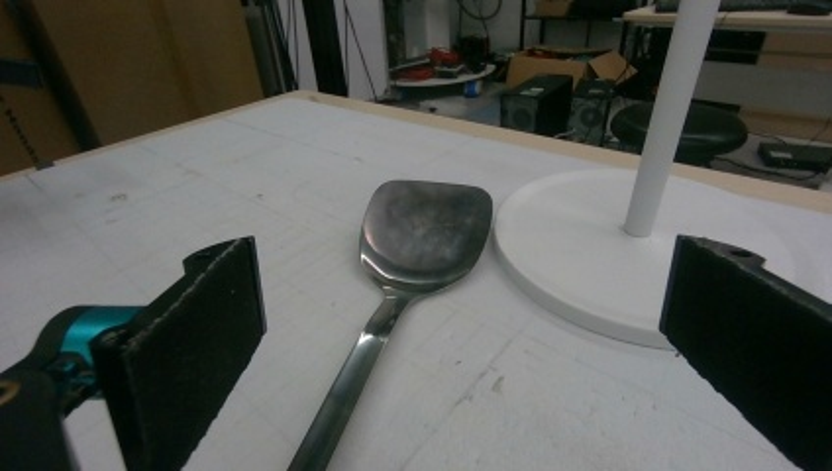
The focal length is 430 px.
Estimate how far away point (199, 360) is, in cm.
6.8
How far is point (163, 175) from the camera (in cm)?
48.8
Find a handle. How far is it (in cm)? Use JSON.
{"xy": [316, 450], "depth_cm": 18.9}
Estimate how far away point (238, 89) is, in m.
2.006
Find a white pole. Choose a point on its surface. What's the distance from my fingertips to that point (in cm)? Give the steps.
Where the fingertips would meet: at (449, 259), depth ≈ 11.2 cm
White pole: at (668, 134), depth ≈ 26.5 cm
Ahead = object depth - fingertip depth = 26.5 - 11.2 = 15.3 cm
Right of the fingertips ≈ 14.9 cm
Down from the fingertips ≈ -6.9 cm
Straight-line distance = √(ahead² + right² + down²) = √(15.3² + 14.9² + (-6.9)²) = 22.4 cm
